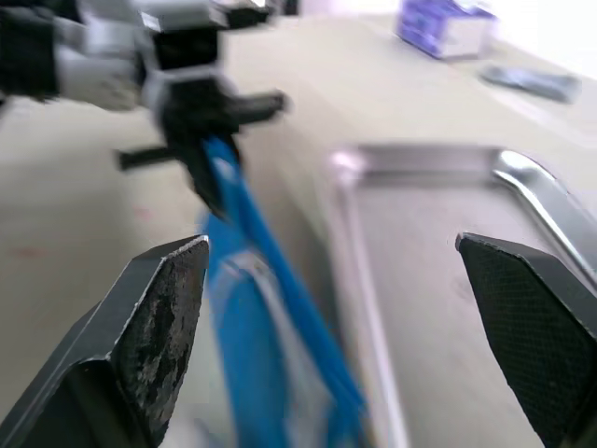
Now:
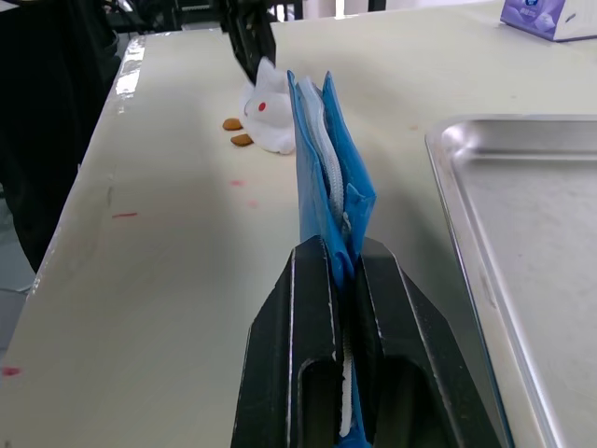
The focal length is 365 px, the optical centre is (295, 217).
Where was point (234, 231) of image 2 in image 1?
hidden
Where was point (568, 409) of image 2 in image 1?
[404, 399]
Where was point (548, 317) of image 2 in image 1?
[401, 325]
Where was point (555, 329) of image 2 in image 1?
[405, 334]
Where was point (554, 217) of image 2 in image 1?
[417, 235]
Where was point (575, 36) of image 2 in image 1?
[453, 56]
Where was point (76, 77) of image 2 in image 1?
out of view
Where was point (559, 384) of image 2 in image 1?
[401, 380]
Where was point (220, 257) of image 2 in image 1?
hidden
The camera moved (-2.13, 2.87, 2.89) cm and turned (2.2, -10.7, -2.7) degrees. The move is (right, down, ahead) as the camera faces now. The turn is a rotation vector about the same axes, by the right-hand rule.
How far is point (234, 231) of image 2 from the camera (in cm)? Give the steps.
Same point in image 1: hidden, so can't triangulate
Depth: about 23.3 cm
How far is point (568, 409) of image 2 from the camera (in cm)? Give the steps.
Same point in image 1: (404, 399)
Lens distortion: too large to triangulate
Depth: about 13.5 cm
